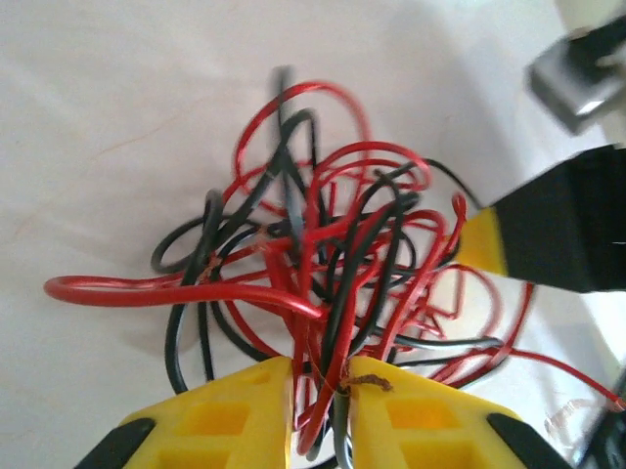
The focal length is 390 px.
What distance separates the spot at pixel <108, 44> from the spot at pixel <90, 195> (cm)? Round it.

They're about 6 cm apart.

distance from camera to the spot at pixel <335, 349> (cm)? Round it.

I'd say 9 cm.

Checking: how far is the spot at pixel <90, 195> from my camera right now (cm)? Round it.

The camera is 13 cm from the spot at pixel <90, 195>.

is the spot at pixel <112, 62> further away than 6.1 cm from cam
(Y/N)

Y

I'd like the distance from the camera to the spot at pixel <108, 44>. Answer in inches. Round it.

I'd say 6 in.

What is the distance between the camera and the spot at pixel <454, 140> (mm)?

Around 284 mm.

